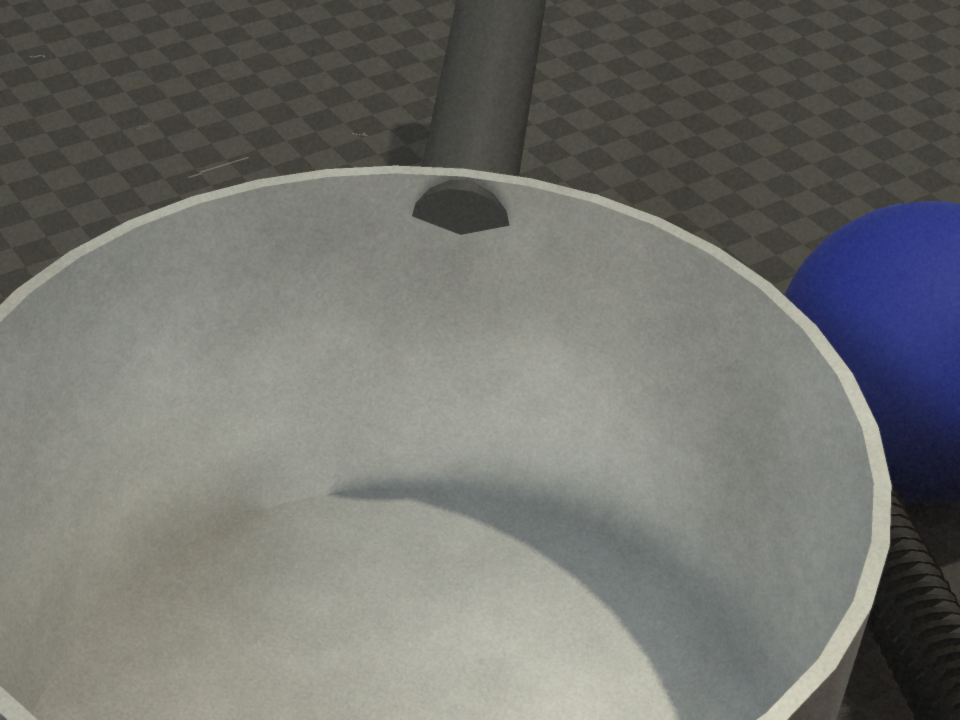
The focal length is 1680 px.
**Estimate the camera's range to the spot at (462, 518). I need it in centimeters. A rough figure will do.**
41cm.

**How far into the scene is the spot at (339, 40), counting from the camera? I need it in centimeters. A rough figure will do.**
59cm.

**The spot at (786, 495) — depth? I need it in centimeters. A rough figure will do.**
34cm.

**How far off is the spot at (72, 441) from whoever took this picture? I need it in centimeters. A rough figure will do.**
35cm.

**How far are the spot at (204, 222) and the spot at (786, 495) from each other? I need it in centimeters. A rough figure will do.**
13cm.

